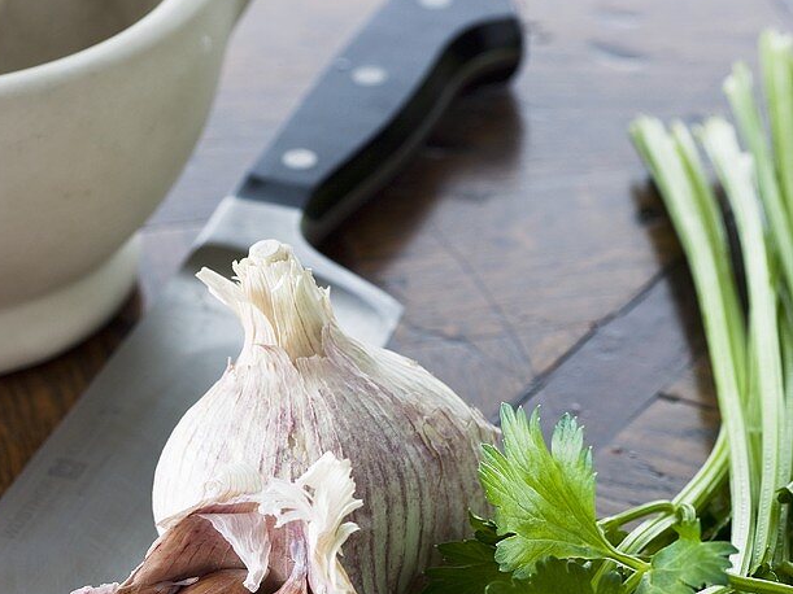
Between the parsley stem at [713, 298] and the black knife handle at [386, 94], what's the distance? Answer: 9.5 cm
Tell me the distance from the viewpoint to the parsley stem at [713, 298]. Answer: 50.1 cm
